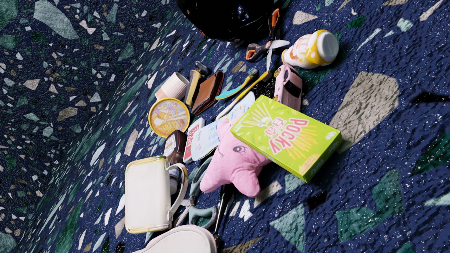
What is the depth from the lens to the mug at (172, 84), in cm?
114.4
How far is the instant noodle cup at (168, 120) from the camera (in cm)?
97.8
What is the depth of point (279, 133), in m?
0.479
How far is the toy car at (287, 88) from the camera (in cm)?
58.4
